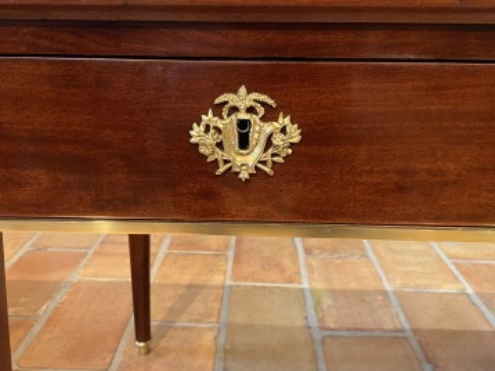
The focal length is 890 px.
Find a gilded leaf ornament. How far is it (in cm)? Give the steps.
Pixel: (245, 134)
Edge pixels: (190, 132), (300, 139)
Size in the image = √((300 − 190)² + (139 − 132)²) = 110 px
True size ≈ 9.4 cm
Distance from the camera = focal length × true size ÷ size in the image = 890 × 9.4 ÷ 110 = 76.1 cm
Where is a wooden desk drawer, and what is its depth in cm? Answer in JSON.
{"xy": [324, 175], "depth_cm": 75.8}
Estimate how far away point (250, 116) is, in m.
0.746
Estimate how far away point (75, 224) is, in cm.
77.5
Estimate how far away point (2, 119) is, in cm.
75.2
